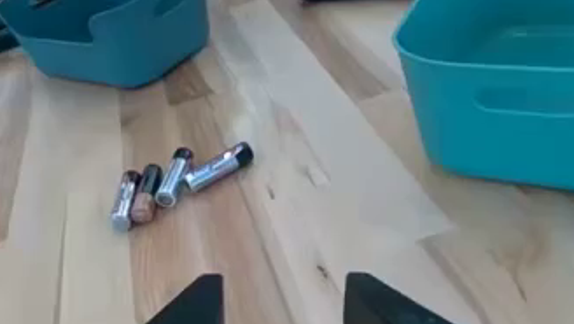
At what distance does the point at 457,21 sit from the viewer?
15.72 inches

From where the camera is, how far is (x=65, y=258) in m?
0.340

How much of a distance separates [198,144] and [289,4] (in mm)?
256

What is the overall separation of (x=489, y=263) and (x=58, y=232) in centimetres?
26.4

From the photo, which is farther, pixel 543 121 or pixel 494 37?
pixel 494 37

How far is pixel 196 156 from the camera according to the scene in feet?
1.338

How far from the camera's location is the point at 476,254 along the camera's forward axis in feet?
0.945

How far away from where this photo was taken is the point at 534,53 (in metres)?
0.427

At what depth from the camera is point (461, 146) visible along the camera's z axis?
31.8 centimetres

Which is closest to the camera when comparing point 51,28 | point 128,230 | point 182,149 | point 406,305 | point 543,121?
point 406,305

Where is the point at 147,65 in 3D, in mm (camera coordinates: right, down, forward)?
(-126, -86, 507)

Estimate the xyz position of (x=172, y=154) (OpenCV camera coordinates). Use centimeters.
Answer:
(-8.6, -0.5, 41.4)

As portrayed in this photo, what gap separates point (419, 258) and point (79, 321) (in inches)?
7.25

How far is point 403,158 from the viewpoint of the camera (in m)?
0.362

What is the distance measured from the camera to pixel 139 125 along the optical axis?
18.20 inches

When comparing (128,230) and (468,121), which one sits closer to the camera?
(468,121)

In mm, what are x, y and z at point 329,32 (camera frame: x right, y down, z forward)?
(37, -118, 535)

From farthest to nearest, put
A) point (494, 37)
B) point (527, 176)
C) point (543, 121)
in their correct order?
point (494, 37) → point (527, 176) → point (543, 121)

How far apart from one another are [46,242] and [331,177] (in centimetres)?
19.1

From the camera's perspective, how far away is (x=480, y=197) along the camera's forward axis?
32.2 cm

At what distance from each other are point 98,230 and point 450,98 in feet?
0.742

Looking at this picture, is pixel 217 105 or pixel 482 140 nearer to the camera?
pixel 482 140

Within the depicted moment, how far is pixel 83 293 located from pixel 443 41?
0.273 meters
